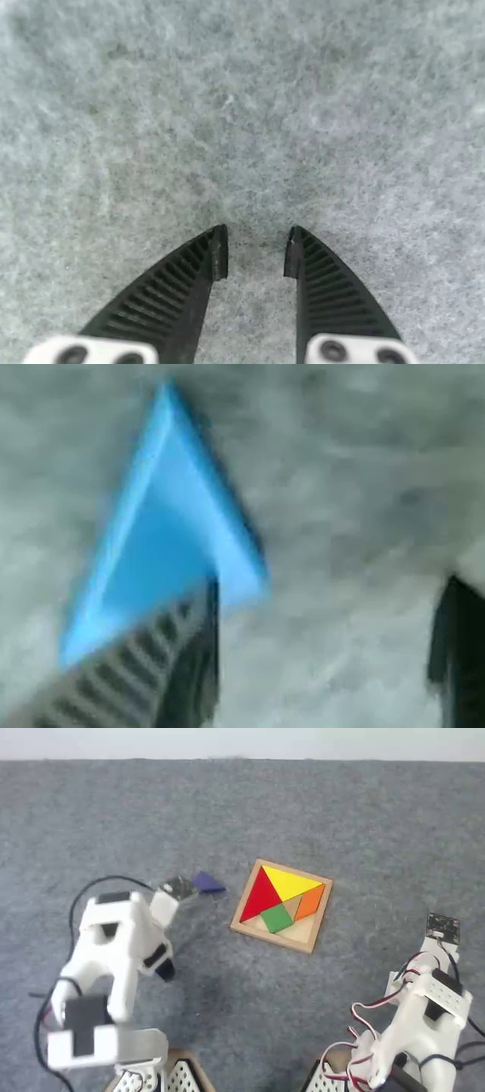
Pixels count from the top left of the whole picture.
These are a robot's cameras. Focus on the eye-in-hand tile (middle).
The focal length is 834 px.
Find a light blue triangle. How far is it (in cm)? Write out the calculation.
Location: (162, 528)
Opposite edges: (108, 520), (264, 582)
Size in the image = √((264 − 108)² + (582 − 520)²) = 168 px
Physical size ≈ 2.3 cm
Distance = focal length × physical size ÷ size in the image = 834 × 2.3 ÷ 168 = 11.4 cm
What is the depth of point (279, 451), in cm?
11.2
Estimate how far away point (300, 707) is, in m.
0.135
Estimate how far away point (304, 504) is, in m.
0.116
